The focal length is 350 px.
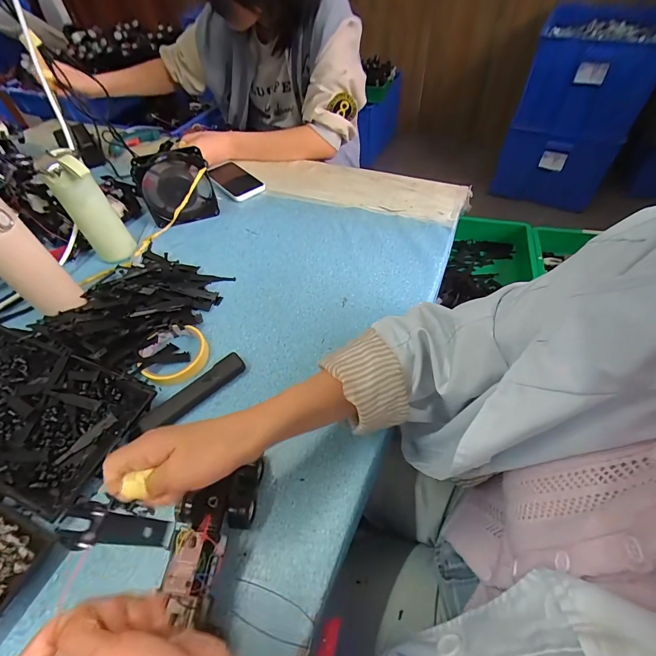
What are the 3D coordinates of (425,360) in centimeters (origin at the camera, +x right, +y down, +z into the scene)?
(10.0, 3.3, 35.7)

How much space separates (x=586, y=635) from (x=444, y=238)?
54.3 cm

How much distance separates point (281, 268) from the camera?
58.5cm

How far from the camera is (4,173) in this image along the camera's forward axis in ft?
2.013

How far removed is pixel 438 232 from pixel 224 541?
1.826ft

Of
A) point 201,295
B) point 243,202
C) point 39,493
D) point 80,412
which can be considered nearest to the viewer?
point 39,493

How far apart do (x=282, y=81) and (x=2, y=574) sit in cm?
101.8

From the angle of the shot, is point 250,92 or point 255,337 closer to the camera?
point 255,337

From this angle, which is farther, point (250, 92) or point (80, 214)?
point (250, 92)

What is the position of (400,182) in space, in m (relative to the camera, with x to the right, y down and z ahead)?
(0.149, -0.302, 0.726)

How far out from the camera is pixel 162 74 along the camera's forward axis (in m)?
1.016

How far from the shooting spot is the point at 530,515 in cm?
25.2

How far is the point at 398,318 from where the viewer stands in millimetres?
371

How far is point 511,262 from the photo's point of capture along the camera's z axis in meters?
1.117

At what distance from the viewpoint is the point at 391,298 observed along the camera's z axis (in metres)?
0.528

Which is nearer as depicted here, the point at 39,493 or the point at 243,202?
the point at 39,493

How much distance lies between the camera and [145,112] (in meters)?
1.355

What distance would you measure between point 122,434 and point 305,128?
726 mm

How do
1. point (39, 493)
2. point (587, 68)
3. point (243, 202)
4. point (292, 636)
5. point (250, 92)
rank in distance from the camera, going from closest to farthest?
point (292, 636) → point (39, 493) → point (243, 202) → point (250, 92) → point (587, 68)

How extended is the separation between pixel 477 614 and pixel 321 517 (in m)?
0.148

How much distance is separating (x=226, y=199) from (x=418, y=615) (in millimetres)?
748

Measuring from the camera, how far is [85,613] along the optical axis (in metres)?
0.213

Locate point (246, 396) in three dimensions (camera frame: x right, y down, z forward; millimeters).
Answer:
(-102, 85, 437)
